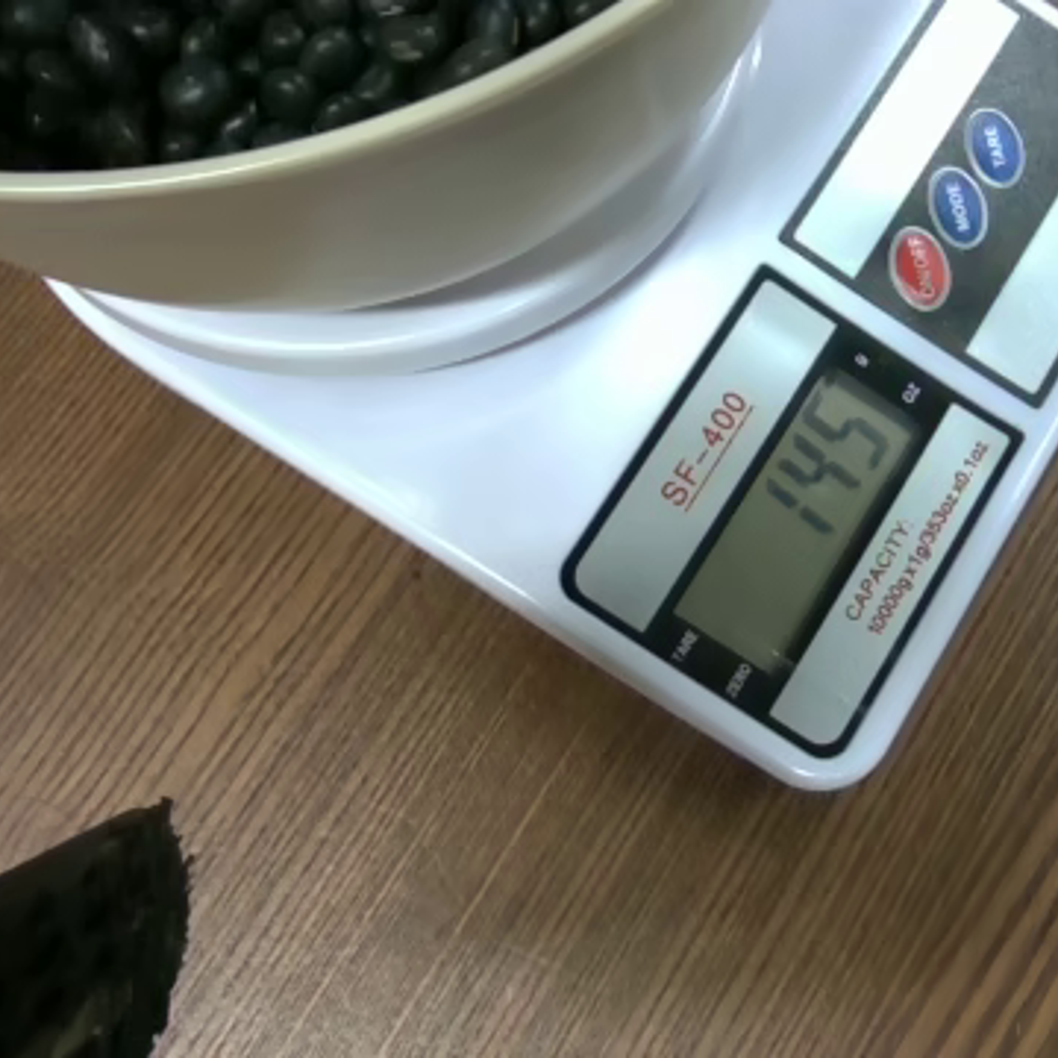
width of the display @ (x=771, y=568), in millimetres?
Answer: 19 mm
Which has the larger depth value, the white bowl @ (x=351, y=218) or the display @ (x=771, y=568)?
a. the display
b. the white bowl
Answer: a.
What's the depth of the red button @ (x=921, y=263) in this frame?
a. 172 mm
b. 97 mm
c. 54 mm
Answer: a.
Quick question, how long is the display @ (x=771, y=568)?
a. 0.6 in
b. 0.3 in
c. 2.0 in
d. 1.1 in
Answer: c.
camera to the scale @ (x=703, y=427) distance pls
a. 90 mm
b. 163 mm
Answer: b.
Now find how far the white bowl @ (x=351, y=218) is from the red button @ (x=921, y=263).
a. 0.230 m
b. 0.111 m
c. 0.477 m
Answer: b.
